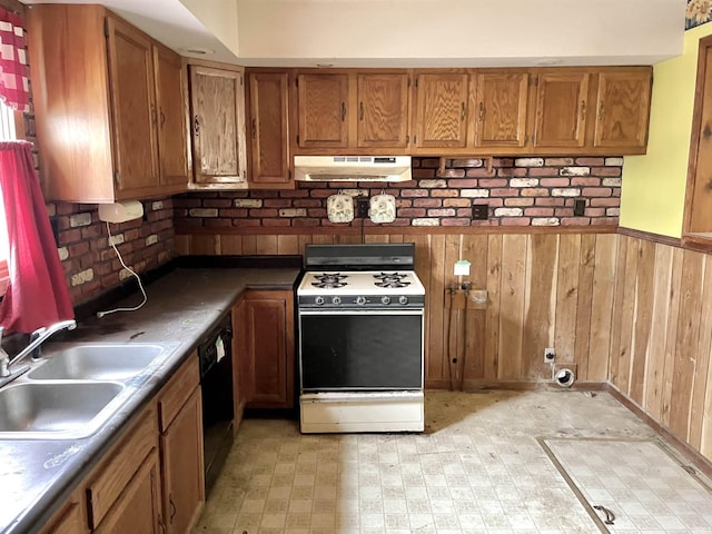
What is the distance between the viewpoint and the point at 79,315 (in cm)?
251

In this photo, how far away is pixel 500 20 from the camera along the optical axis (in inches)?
123

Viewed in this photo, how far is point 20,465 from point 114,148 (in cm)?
134

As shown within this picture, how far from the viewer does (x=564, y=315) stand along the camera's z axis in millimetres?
3932

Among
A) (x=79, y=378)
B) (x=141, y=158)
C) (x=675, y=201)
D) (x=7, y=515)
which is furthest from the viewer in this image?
(x=675, y=201)

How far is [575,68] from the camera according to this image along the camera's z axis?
3.38 metres

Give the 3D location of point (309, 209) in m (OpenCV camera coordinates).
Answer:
(-0.32, -0.40, 3.86)

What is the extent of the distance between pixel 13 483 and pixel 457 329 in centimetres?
312

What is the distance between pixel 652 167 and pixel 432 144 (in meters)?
1.37

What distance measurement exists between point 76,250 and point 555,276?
3.02 metres

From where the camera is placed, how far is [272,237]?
153 inches

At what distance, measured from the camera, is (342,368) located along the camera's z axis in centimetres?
327

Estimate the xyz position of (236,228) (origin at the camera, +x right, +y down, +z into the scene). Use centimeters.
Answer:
(-84, -27, 386)

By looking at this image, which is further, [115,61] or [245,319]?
[245,319]

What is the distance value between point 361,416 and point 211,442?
0.96 m

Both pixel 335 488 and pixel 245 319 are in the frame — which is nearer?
pixel 335 488

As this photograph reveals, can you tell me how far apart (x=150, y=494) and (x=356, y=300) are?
1.63 m

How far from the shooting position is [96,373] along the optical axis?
2.17 m

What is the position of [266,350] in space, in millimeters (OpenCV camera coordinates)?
(-552, 518, 3395)

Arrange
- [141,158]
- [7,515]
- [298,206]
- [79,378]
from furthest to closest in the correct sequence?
[298,206]
[141,158]
[79,378]
[7,515]

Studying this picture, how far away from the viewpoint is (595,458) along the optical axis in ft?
9.98

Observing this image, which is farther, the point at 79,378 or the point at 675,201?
the point at 675,201

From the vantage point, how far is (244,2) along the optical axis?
3.10 m
